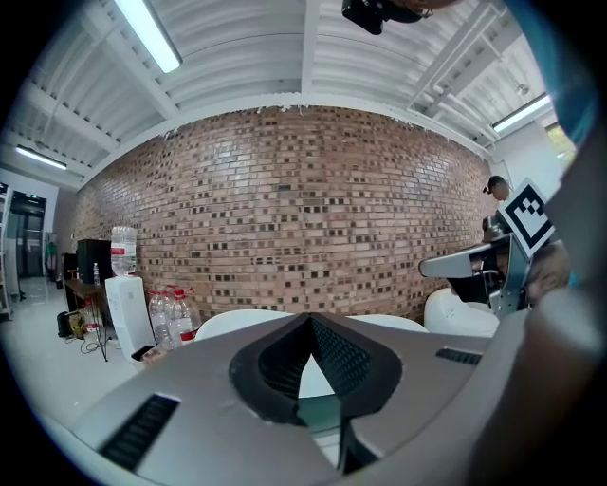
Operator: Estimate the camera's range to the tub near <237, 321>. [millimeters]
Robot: 805 mm or so.
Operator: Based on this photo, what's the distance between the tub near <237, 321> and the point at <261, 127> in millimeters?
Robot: The distance is about 1587 mm.
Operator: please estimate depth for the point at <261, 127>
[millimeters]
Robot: Roughly 1094 mm from the viewpoint.
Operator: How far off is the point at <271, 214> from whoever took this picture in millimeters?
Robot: About 1054 mm from the camera.
